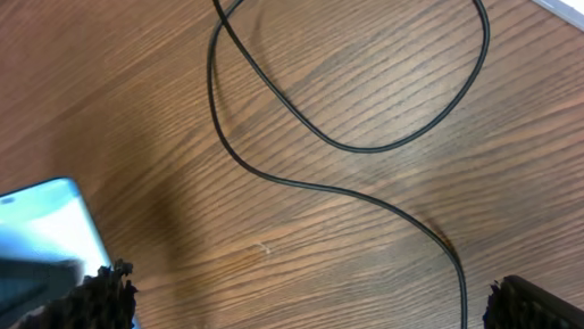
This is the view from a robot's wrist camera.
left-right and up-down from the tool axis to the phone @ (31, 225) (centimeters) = 18.7 to the left / 6.7 down
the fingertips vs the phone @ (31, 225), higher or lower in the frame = lower
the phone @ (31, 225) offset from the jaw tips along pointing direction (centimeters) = 12.3
